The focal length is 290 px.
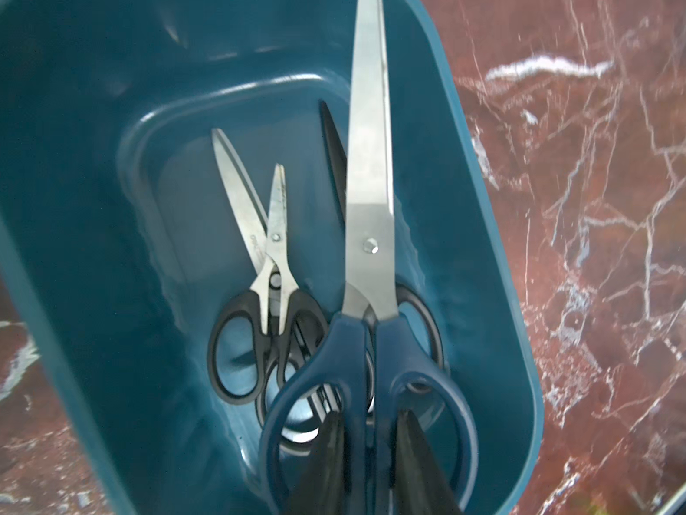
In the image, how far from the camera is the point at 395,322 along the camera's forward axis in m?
0.09

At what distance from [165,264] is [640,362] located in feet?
1.21

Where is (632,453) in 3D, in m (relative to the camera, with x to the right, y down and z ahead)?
(0.253, 0.159, 0.231)

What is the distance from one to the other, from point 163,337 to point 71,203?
6.3cm

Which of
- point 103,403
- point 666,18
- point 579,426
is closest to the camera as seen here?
point 103,403

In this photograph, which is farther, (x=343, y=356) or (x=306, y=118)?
(x=306, y=118)

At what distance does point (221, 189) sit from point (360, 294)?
11.2 centimetres

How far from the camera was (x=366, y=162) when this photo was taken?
0.08m

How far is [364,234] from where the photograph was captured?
0.278ft

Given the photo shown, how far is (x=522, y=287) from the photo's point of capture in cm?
20.8

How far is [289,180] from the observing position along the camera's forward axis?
0.556ft

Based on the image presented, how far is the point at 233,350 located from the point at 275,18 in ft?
0.50

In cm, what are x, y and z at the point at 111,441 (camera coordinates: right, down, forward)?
(-7.4, 5.6, 10.2)

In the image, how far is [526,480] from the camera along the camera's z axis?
13.1 centimetres

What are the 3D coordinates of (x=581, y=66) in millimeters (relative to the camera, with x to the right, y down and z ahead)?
(195, -146, 219)

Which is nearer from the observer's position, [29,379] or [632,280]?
[29,379]

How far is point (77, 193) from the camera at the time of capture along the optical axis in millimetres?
125

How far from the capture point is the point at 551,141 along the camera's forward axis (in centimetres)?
21.3

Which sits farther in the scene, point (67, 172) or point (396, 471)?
point (67, 172)

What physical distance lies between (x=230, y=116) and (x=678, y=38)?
1.312 feet

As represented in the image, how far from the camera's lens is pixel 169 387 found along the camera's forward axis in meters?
0.14

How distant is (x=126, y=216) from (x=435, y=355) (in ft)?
0.60

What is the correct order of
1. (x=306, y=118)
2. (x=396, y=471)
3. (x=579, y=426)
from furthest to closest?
(x=579, y=426), (x=306, y=118), (x=396, y=471)
